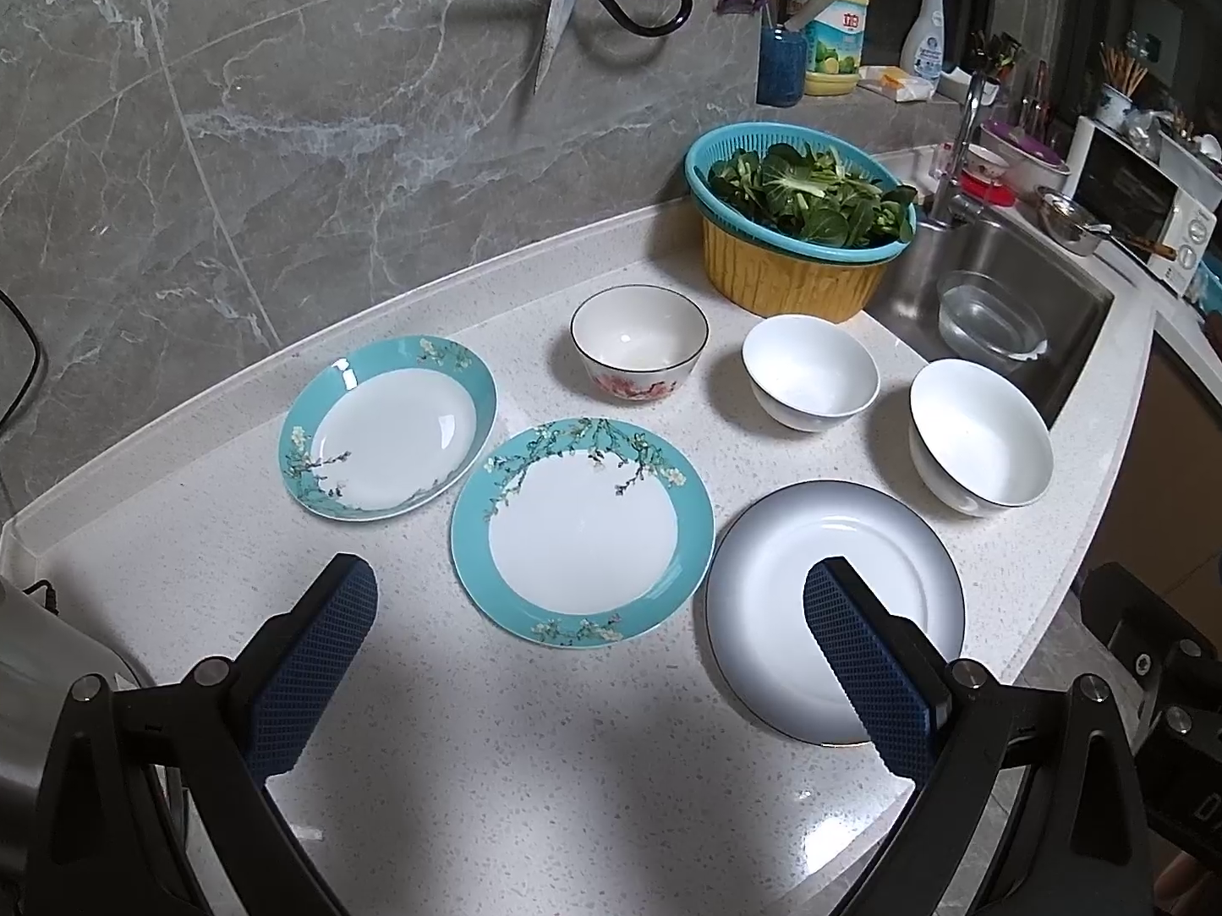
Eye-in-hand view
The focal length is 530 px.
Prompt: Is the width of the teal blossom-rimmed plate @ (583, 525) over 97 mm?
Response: yes

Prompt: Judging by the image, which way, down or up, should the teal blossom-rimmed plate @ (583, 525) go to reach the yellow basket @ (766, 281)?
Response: up

